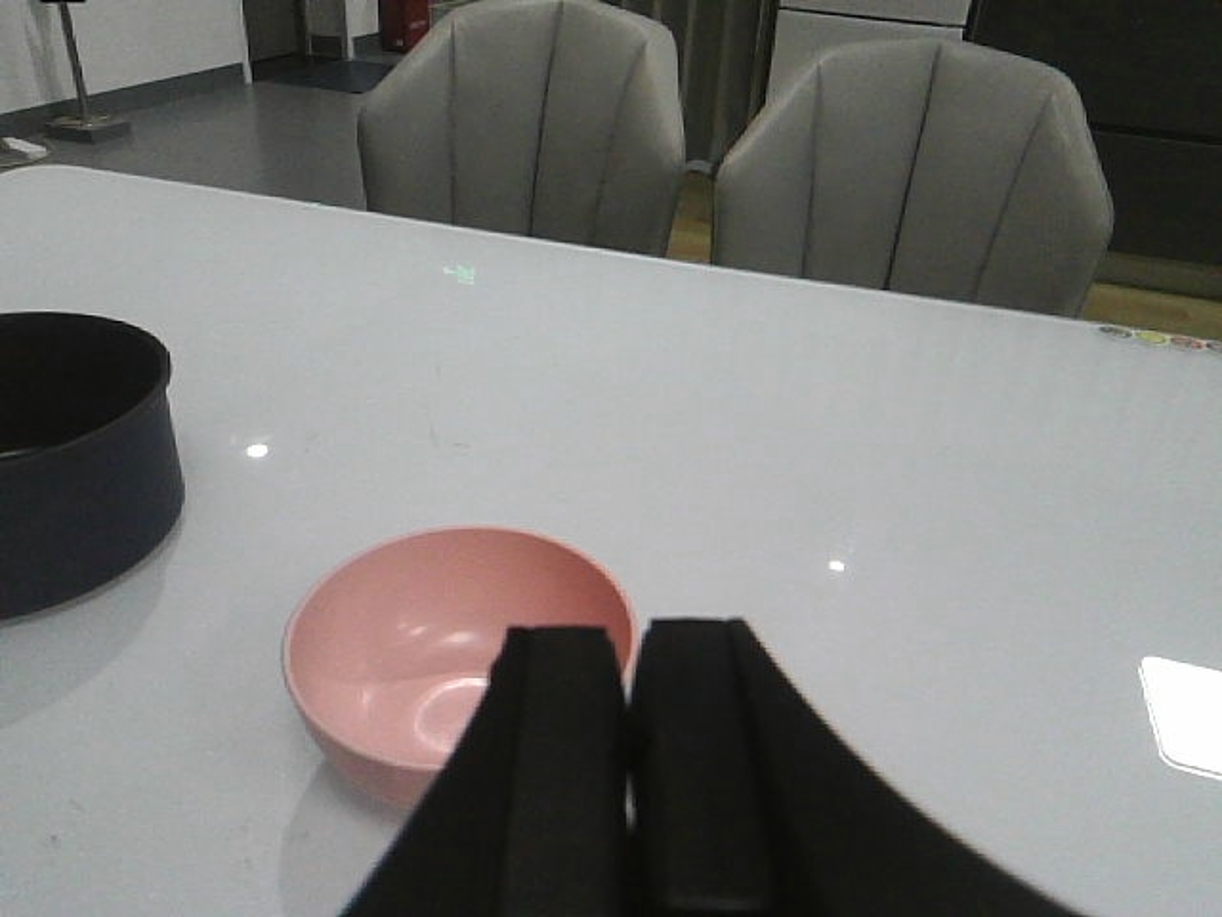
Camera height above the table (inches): 12
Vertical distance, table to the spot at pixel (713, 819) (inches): 9
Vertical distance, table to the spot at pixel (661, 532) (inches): 0
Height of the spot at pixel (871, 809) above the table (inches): 10
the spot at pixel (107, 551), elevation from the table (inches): 1
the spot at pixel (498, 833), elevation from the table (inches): 9
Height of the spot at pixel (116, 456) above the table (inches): 3
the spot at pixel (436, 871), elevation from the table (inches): 10
